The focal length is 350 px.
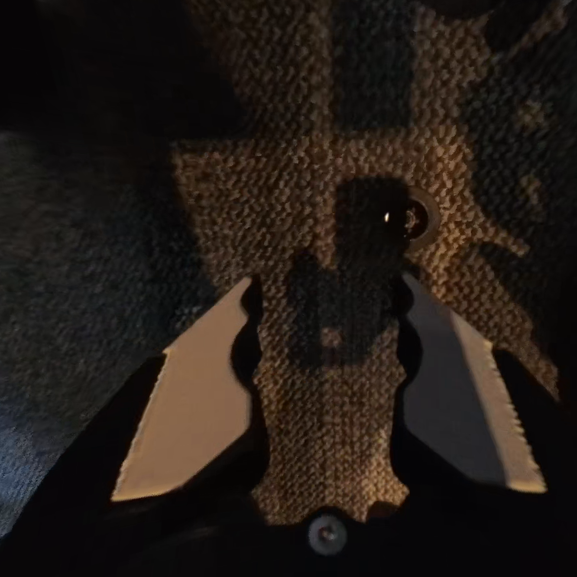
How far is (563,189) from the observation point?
0.197 metres

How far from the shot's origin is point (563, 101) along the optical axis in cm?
18.7

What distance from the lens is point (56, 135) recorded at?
295mm

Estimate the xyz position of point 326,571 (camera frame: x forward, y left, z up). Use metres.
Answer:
(0.045, -0.006, -0.039)

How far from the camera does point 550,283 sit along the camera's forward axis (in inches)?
8.36

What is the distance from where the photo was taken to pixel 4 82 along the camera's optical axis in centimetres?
26.6

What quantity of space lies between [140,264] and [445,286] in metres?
0.242

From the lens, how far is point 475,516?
0.179ft

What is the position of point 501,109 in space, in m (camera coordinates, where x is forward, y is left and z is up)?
(0.198, -0.127, 0.104)

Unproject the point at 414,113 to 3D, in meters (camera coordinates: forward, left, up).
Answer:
(0.214, -0.080, 0.107)

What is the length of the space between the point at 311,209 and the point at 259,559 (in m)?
0.223

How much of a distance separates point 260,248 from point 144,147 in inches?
4.36

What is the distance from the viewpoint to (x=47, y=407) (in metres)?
0.385

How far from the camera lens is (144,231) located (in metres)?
0.299

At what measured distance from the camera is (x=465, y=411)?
70 millimetres
